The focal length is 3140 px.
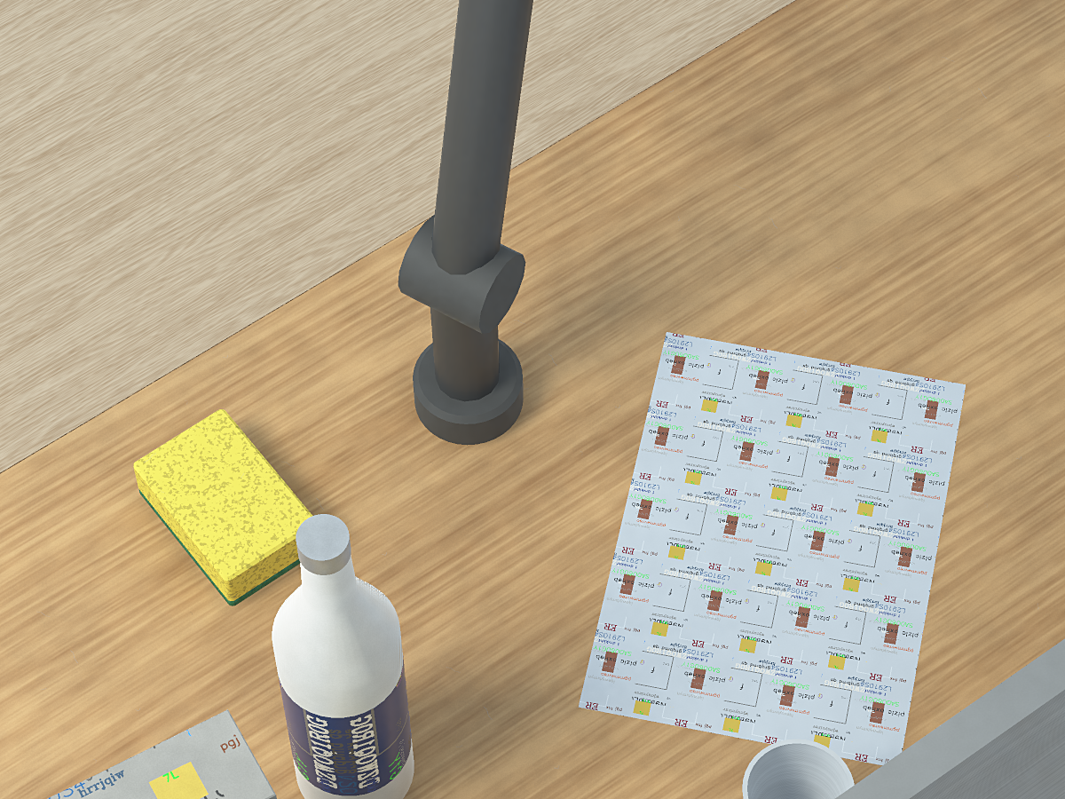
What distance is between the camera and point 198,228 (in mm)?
3132

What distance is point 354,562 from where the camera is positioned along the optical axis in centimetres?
209.6

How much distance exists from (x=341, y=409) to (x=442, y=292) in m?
0.186

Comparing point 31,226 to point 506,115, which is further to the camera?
point 31,226

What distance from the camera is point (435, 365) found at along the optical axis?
2113 millimetres

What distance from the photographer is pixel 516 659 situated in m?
2.056

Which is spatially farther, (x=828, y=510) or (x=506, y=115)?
(x=828, y=510)

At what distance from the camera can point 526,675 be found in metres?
2.050

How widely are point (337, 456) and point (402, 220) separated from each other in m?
1.018

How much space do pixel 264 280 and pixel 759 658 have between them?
1.158 metres

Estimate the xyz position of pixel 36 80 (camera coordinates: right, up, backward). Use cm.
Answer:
(-51.0, 32.9, -323.3)

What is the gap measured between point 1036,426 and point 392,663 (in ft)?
1.754

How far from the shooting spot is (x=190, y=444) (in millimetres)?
2102

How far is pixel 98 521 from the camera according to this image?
2.115 metres

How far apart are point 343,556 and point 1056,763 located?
43.5 cm

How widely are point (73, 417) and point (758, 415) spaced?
1050mm

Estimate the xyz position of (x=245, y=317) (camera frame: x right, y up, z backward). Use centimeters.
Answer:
(-28.1, 8.0, -307.5)

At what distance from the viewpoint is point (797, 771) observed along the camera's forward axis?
6.412 feet

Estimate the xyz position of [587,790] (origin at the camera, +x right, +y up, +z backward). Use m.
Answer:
(0.035, -0.250, -2.005)

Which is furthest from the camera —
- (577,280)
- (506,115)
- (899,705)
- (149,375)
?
(149,375)

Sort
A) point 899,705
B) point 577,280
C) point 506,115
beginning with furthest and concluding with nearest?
point 577,280, point 899,705, point 506,115

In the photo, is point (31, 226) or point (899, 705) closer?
point (899, 705)

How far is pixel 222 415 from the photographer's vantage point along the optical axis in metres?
2.114
